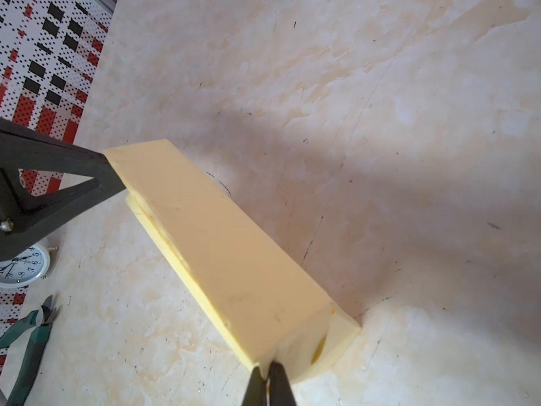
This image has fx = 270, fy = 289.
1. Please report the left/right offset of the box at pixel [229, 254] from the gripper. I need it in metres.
For the box at pixel [229, 254]: 0.014m to the left.
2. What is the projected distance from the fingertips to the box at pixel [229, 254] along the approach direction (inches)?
1.6in in the pointing direction.
